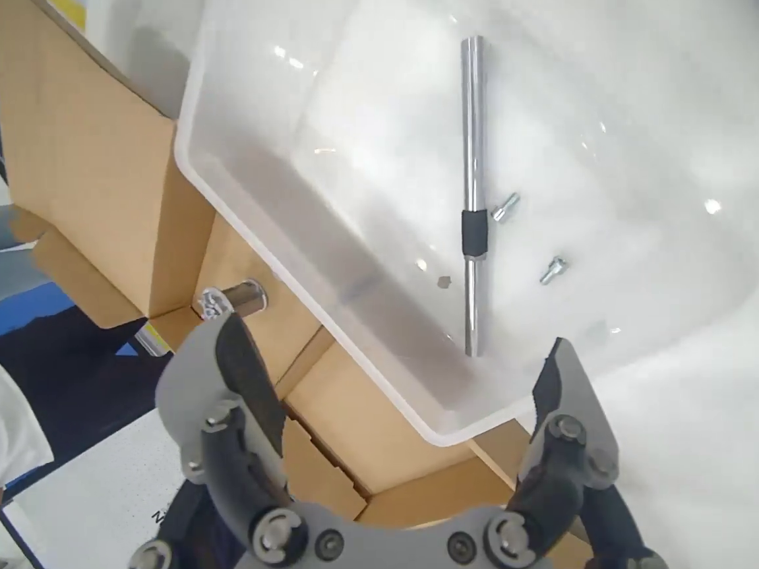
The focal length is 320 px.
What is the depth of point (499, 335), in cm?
26.2
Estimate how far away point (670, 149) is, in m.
0.165
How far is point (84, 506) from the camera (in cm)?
136.8
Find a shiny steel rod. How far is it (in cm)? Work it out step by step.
Location: (473, 174)
Edges: (474, 37), (474, 357)
Size in pixels = 357 - 37 = 320 px
Actual size ≈ 22.3 cm
Depth = focal length * actual size / size in pixels = 320 * 22.3 / 320 = 22.3 cm
